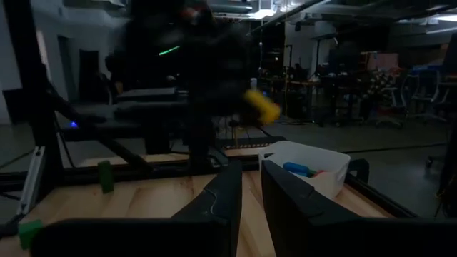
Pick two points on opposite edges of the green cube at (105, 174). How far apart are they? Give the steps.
Real size: about 7.6 cm
Endpoints: (103, 161), (108, 192)
Size in pixels = sqrt((108 - 103)^2 + (192 - 161)^2) = 31 px
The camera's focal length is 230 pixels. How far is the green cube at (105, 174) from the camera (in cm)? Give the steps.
Distance = focal length * real size / size in pixels = 230 * 7.6 / 31 = 56.4 cm
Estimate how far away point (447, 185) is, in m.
1.948
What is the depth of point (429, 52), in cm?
459.8
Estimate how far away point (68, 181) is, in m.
0.573
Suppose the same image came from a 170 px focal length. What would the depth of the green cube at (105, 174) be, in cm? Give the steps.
Distance = focal length * real size / size in pixels = 170 * 7.6 / 31 = 41.7 cm
